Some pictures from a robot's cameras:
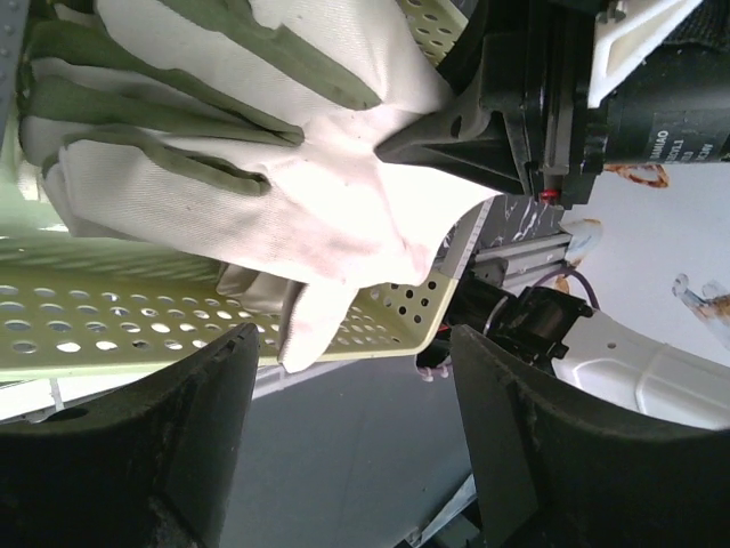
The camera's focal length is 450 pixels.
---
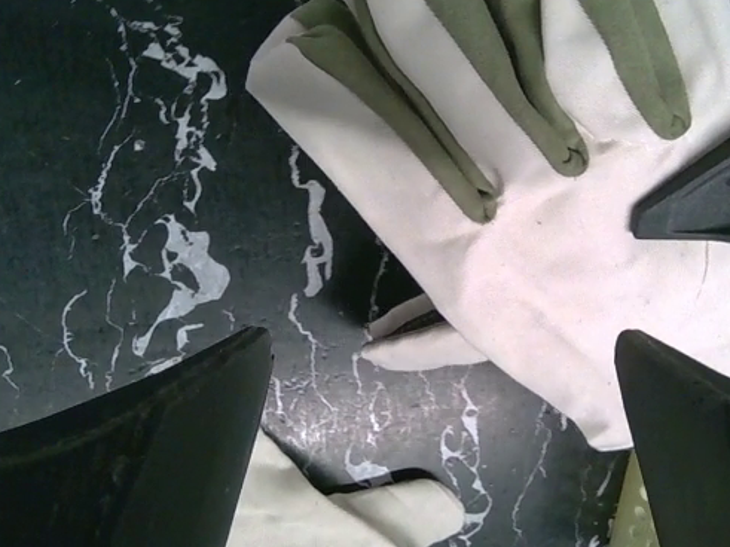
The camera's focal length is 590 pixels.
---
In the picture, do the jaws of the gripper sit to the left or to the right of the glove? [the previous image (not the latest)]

Right.

